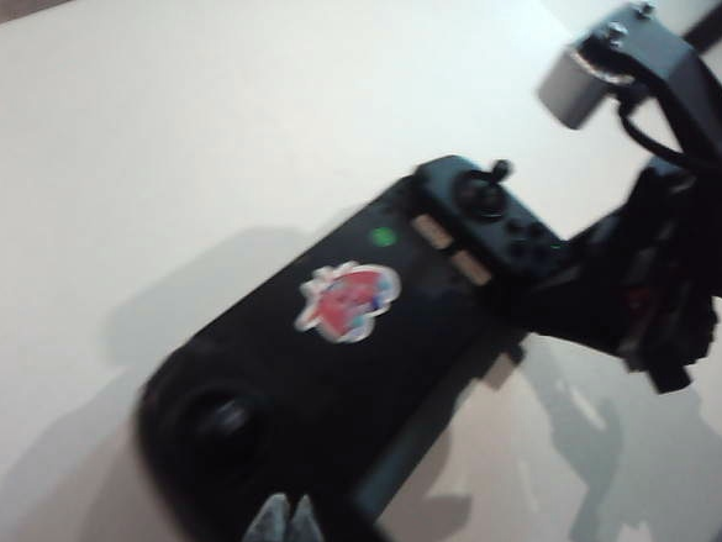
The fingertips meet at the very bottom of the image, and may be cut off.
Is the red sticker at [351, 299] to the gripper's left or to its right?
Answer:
right
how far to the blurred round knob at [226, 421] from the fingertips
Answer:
9.3cm
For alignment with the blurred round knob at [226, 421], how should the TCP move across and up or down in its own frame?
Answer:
3.0cm to the left / 4.5cm down
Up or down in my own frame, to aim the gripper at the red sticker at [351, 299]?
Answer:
down
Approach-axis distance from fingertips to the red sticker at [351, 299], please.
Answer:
14.2cm
